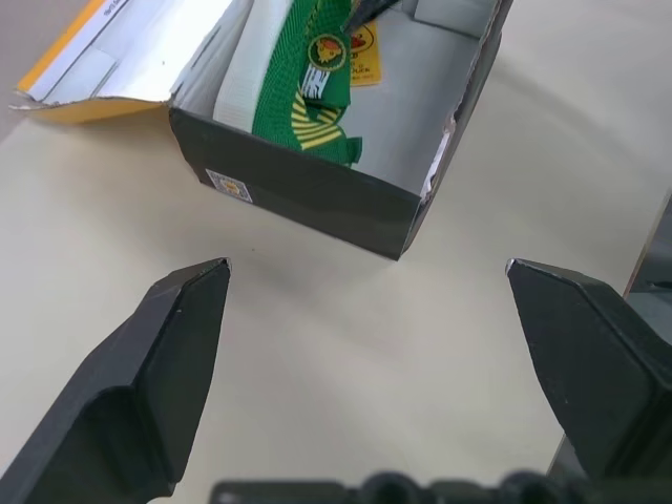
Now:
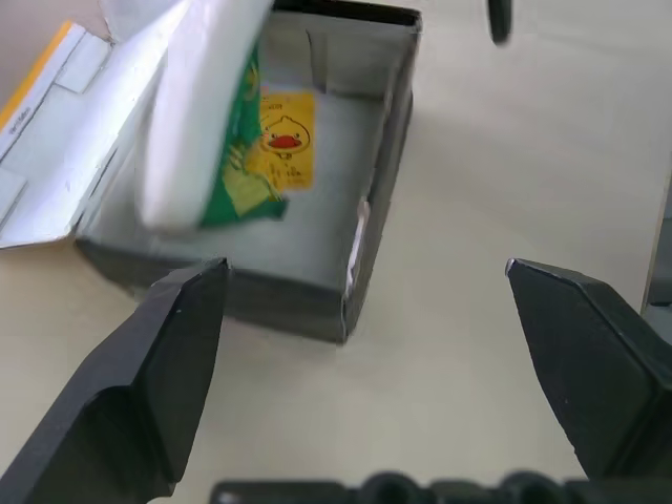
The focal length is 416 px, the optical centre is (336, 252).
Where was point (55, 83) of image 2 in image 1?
out of view
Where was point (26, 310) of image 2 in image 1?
[48, 178]
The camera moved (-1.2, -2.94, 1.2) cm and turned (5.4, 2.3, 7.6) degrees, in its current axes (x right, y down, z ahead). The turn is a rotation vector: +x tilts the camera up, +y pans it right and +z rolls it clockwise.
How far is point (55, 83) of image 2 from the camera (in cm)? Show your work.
In image 1: out of view, so can't triangulate
Depth ≈ 27.8 cm
